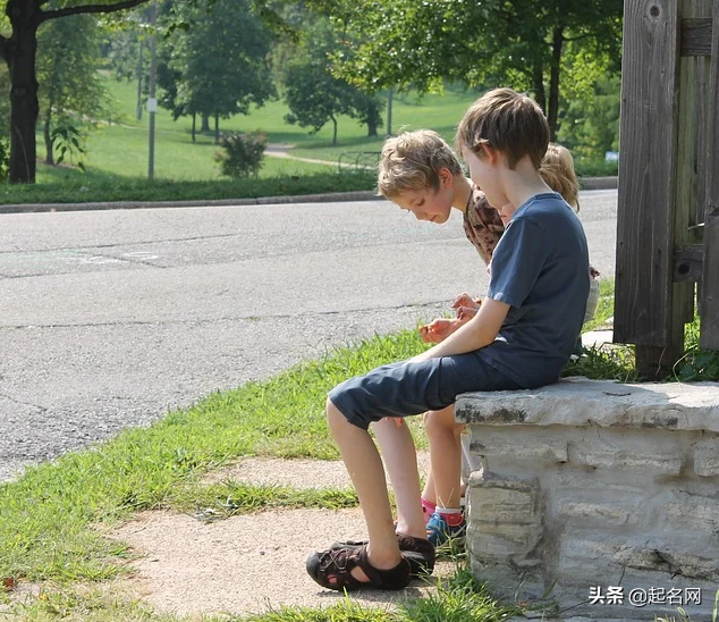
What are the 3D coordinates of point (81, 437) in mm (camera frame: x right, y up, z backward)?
(-1282, -582, -5602)

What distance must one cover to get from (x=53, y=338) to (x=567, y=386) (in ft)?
16.3

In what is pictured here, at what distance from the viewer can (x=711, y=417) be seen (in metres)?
3.07

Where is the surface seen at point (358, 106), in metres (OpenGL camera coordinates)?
(-0.03, 11.11, -66.00)

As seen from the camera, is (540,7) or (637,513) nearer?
(637,513)

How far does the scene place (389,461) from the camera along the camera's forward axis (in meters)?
3.50

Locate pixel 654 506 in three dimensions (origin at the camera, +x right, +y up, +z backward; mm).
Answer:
(769, -509, -3166)

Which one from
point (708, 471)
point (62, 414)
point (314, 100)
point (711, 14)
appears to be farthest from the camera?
point (314, 100)

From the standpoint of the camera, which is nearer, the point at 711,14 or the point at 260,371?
the point at 711,14

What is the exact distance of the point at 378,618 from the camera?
3.11 m

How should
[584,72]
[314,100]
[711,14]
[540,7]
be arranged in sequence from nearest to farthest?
[711,14] → [540,7] → [584,72] → [314,100]

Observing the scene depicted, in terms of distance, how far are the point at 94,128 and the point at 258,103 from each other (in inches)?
1022

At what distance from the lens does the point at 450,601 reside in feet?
10.3

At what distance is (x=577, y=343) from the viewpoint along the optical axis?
4043 millimetres

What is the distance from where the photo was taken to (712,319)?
12.3ft

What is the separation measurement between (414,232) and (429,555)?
356 inches

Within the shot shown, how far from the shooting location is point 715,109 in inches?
144

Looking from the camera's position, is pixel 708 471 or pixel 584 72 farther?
pixel 584 72

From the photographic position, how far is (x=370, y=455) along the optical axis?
11.2 feet

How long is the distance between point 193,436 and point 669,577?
2492 mm

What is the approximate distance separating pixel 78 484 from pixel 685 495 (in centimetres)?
234

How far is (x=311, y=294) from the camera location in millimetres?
9047

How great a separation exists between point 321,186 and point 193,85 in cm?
5198
